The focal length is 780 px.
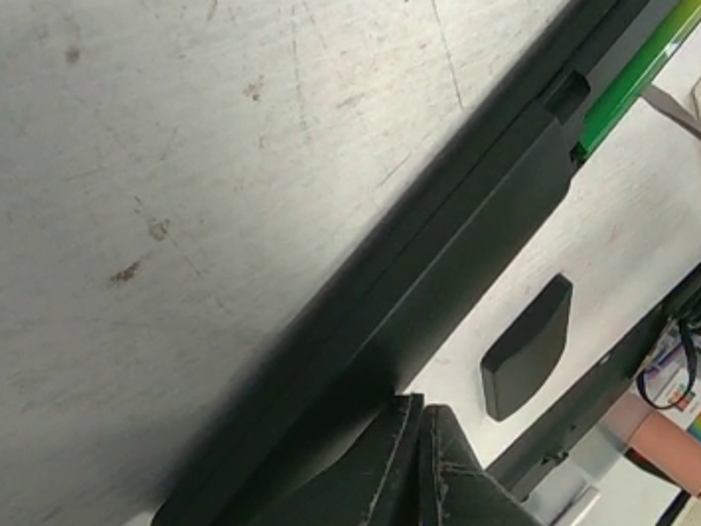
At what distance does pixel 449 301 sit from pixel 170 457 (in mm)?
55

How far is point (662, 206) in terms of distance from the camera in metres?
0.283

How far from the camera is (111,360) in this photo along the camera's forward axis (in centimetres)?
10.1

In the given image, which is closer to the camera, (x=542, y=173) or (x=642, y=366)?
(x=542, y=173)

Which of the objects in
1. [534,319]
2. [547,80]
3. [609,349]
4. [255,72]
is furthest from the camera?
[609,349]

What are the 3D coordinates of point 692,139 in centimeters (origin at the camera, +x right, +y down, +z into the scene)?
(11.6, -4.2, 25.7)

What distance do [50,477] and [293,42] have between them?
0.064m

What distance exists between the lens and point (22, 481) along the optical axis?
10.2 centimetres

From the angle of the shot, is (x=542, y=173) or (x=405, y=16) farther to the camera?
(x=542, y=173)

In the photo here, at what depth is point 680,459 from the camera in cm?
86.8

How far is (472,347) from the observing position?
210 mm

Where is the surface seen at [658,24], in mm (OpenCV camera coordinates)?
(54, -42, 134)

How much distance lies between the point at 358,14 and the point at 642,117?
0.426 feet

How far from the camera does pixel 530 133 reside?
0.129 m

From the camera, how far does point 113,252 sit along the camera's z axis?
90mm

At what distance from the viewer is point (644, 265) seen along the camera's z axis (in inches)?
12.85

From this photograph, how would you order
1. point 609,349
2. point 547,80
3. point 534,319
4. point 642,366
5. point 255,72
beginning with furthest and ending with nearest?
point 642,366 > point 609,349 > point 534,319 > point 547,80 > point 255,72

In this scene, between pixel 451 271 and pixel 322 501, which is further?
pixel 451 271

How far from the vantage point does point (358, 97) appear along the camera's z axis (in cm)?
10.6

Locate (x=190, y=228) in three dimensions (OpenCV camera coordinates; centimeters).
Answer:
(-1.9, -0.4, 9.7)

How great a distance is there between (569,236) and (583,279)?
0.153 feet
